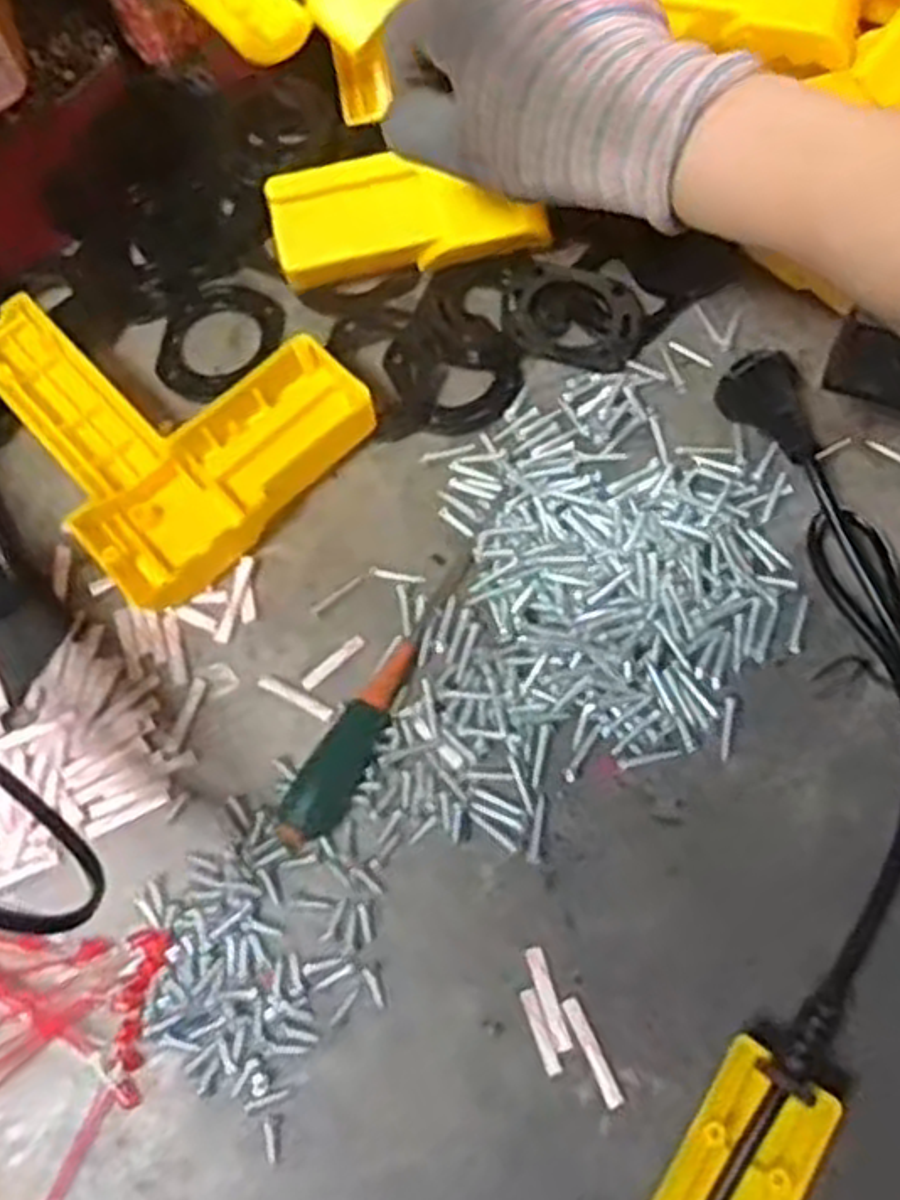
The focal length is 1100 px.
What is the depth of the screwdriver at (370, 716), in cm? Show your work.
Opposite edges: (451, 563), (309, 841)
True size across the view ≈ 11.0 cm
Apparent size = √((451 − 309)² + (841 − 563)²) = 312 px
Distance = focal length × true size ÷ apparent size = 1100 × 11.0 ÷ 312 = 38.8 cm
